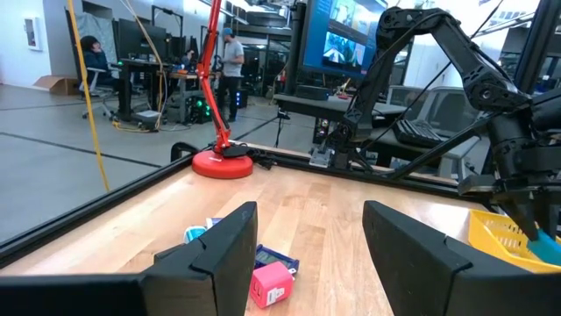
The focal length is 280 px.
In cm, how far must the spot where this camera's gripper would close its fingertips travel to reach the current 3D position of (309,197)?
50.5

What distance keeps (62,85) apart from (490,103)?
254.91 inches

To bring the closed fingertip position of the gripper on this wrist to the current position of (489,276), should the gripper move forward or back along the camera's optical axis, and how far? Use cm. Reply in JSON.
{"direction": "back", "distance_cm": 5.8}

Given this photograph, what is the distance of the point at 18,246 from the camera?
33.5 cm

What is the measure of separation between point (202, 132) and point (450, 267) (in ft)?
13.808

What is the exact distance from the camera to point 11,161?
2.417m

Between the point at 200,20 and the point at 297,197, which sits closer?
the point at 297,197

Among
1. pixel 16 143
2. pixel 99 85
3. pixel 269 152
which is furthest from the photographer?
pixel 99 85

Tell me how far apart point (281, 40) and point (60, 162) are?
3736 mm

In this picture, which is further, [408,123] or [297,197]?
[408,123]

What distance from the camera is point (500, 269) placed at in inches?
2.24

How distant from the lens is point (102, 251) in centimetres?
36.3

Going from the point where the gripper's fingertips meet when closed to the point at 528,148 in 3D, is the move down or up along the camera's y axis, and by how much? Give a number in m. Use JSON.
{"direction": "up", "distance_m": 0.038}

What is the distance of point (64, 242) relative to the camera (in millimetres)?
368

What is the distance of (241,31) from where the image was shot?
15.916 ft

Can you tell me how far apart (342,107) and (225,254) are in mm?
1146

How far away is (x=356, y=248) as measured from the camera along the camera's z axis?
0.443m

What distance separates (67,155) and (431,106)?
3.121 metres

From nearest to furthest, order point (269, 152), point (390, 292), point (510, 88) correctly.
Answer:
point (390, 292), point (510, 88), point (269, 152)

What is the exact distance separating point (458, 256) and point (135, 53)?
14.434 feet

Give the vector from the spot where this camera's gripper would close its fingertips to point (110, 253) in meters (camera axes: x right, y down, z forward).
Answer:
(-0.232, 0.099, 0.252)

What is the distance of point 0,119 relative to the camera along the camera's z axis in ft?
11.354

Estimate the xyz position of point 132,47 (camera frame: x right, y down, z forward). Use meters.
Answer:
(-1.964, -1.478, 3.682)

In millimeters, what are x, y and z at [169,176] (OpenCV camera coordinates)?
(-246, 34, 615)

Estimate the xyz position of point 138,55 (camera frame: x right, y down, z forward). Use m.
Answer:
(-1.914, -1.397, 3.745)

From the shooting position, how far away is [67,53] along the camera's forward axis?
515.4 centimetres

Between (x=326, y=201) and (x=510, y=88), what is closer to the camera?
(x=510, y=88)
